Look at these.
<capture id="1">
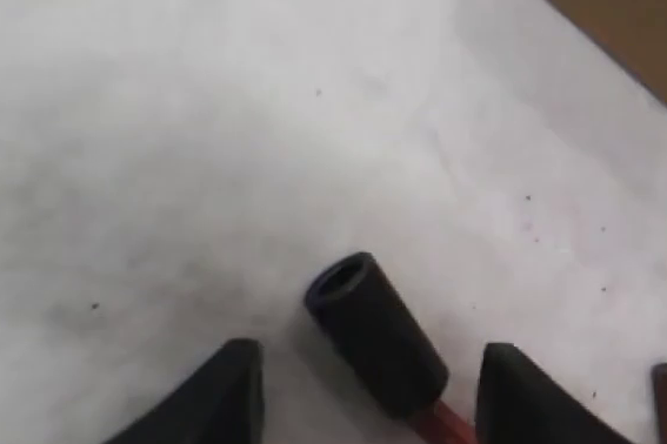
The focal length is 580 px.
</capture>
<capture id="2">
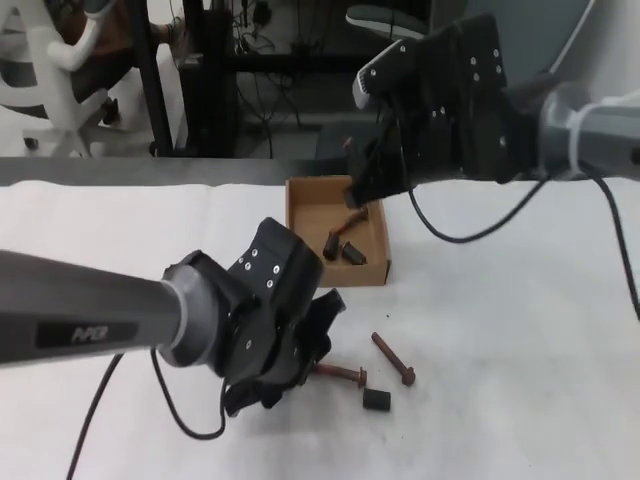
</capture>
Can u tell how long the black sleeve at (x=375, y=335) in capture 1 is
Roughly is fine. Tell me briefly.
Roughly 4 centimeters at its longest.
